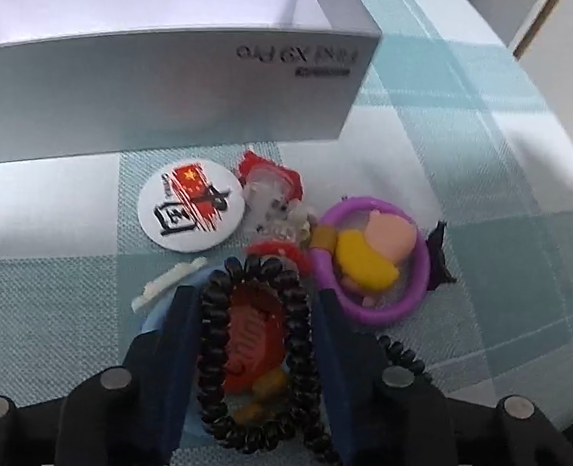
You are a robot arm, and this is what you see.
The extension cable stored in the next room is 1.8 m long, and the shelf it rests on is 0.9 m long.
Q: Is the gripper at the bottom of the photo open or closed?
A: The gripper is open, with its fingers apart.
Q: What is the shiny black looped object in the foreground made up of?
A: Black beads
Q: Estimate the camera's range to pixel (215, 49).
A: 12.9 cm
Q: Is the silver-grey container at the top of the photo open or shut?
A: The silver-grey container is open at the top.
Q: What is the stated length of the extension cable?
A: 1.8 m
